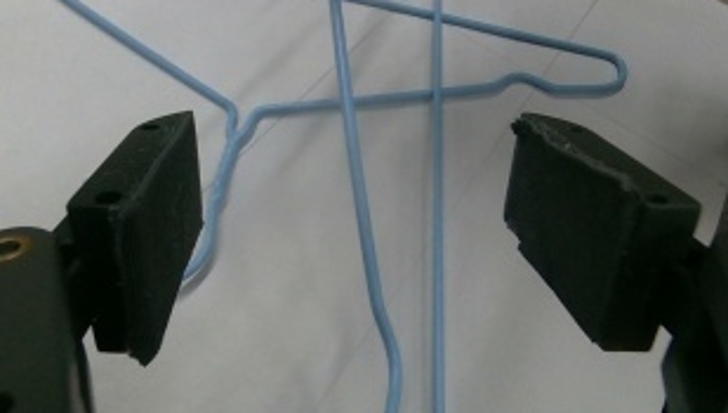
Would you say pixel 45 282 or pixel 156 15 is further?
pixel 156 15

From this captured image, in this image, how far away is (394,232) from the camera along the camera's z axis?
0.227 m

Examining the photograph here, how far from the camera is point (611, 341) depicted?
3.51 inches

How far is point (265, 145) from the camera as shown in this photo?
0.775ft

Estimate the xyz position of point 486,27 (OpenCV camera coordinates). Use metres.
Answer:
(0.071, -0.106, 0.304)

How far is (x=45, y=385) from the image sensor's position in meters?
0.050

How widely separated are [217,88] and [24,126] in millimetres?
89

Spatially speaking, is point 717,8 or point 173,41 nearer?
point 173,41

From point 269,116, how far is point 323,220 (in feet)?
0.200

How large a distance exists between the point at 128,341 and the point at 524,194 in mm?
81

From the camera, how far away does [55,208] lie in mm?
201

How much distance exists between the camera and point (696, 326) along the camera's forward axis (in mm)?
76

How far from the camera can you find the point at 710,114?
0.299 metres

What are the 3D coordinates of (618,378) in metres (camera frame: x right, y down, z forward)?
(0.101, 0.068, 0.213)

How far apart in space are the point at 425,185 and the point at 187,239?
155mm

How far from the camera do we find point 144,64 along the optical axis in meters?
0.246

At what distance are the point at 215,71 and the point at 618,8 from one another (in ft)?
0.845

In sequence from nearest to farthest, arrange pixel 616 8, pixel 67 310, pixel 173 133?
1. pixel 67 310
2. pixel 173 133
3. pixel 616 8

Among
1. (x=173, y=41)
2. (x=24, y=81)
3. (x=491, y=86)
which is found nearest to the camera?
(x=24, y=81)

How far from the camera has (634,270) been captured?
0.083 m

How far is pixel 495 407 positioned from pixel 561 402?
27mm

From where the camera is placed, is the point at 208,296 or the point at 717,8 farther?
the point at 717,8

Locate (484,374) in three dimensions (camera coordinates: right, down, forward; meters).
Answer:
(0.046, 0.065, 0.204)
